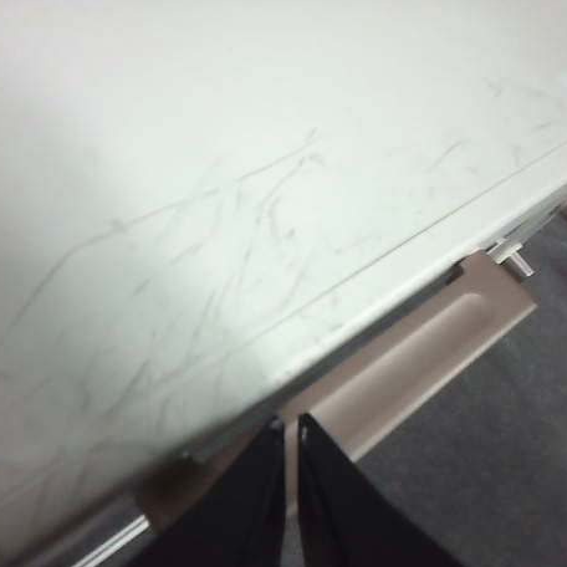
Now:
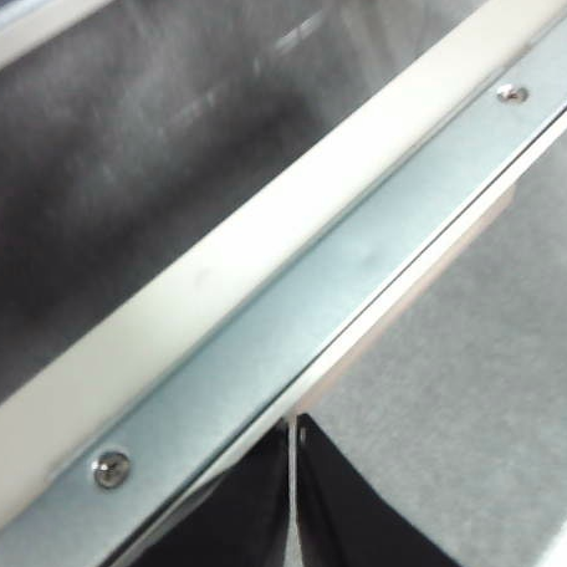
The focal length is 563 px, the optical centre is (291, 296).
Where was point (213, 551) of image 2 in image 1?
on the gripper
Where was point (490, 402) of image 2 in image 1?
out of view
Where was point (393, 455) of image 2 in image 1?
out of view
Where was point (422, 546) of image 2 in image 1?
on the gripper
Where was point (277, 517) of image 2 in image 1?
on the gripper
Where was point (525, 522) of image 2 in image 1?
out of view
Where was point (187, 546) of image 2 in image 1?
on the gripper
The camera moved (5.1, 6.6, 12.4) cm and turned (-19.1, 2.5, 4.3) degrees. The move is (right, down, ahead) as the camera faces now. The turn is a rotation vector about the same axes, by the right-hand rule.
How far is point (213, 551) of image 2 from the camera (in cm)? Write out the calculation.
In image 1: it moves with the camera, so can't triangulate
Depth ≈ 7.3 cm
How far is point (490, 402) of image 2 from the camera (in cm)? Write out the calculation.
In image 1: out of view, so can't triangulate
Depth ≈ 24.9 cm
